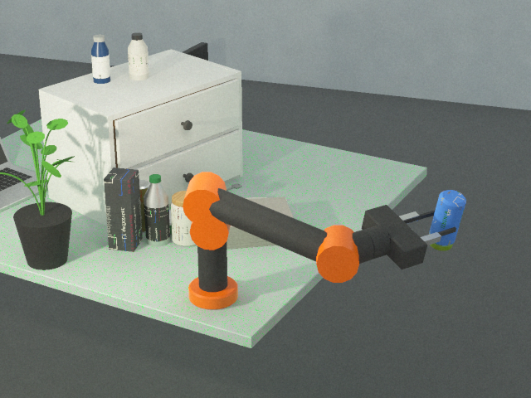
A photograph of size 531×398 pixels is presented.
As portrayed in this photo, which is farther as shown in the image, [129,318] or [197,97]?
[129,318]

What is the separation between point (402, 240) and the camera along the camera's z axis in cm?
238.7

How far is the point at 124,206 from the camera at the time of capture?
2794 mm

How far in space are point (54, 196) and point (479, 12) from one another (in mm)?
3450

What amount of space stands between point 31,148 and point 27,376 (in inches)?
53.41

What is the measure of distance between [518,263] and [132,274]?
2224mm

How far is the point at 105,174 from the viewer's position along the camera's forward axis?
9.533 ft

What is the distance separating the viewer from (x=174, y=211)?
2834 mm

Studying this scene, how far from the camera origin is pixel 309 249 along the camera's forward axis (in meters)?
2.361

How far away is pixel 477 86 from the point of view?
6.103 metres

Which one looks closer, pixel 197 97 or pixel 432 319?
pixel 197 97

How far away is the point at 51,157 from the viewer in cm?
306.2

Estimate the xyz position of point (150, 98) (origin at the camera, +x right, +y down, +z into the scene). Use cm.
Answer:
(-30.4, -26.7, 293.8)

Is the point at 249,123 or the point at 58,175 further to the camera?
the point at 249,123

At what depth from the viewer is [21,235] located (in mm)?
2722

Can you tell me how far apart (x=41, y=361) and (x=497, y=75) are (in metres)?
3.231

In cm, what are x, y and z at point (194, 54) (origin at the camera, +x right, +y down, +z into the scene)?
(-37.4, -76.4, 585.1)

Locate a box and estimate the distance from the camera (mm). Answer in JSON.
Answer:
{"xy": [123, 209], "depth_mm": 2799}
